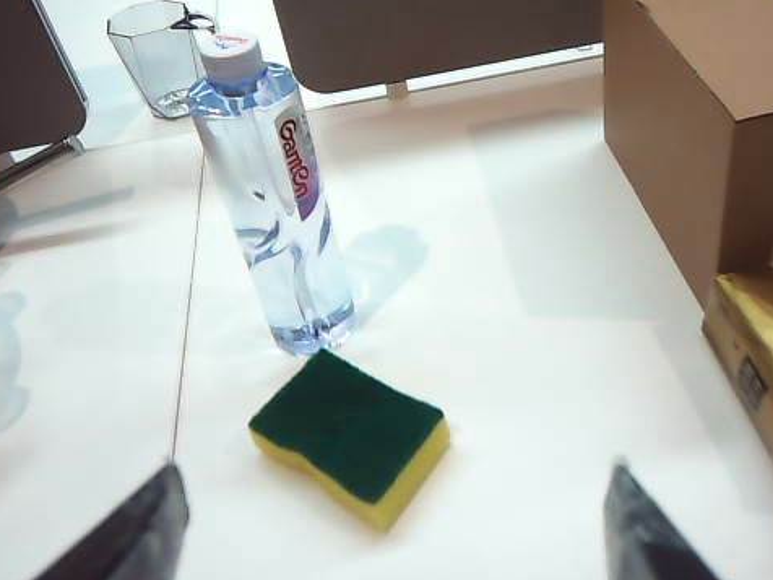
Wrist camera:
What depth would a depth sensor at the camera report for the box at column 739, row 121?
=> approx. 16.2 inches
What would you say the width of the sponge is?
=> approx. 2.6 inches
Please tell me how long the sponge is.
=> approx. 4.2 inches
